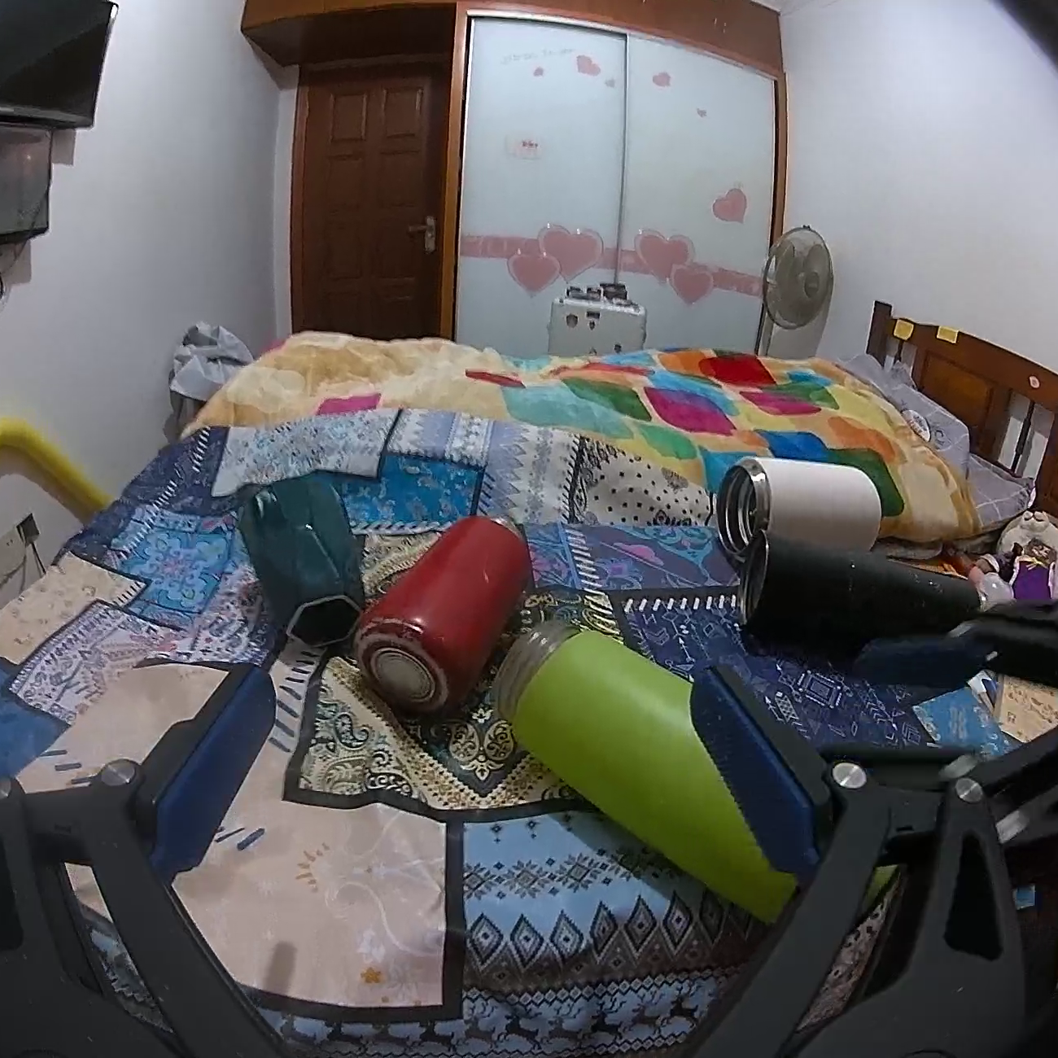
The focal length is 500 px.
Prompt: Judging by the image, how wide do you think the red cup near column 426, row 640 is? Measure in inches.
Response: 2.2

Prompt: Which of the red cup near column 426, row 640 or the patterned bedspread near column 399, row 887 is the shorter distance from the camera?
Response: patterned bedspread

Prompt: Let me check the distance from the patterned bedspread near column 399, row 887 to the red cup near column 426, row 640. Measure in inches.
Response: 4.1

